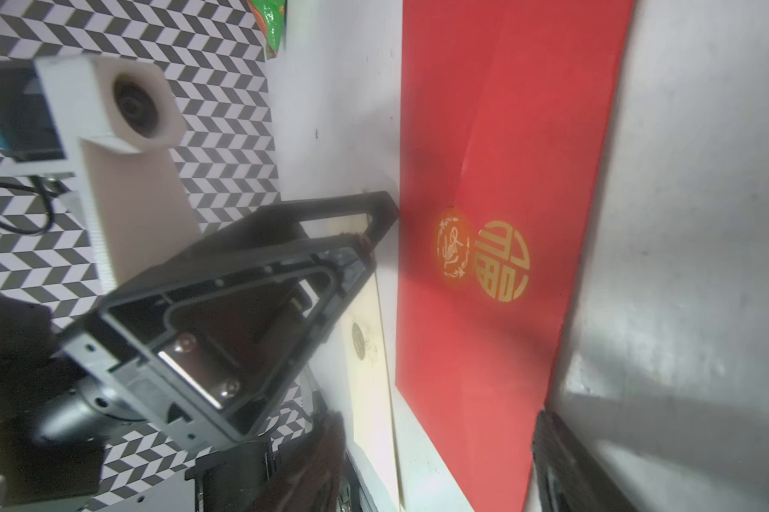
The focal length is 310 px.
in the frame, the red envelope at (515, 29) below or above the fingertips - Above.
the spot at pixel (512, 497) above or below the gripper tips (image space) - Below.
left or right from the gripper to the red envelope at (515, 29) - Right.
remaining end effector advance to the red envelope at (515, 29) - 4 centimetres.
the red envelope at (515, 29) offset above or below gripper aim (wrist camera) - 10 centimetres up.
